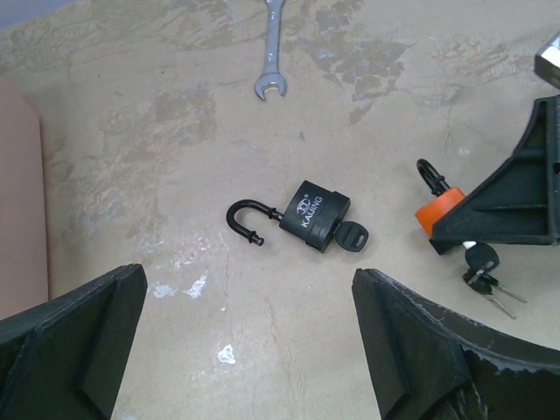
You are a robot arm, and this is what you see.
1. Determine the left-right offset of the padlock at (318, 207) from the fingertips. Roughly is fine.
5 cm to the right
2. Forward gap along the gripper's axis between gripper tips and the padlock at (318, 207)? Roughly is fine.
15 cm
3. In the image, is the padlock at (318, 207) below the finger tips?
no
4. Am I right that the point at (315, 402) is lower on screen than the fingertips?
yes
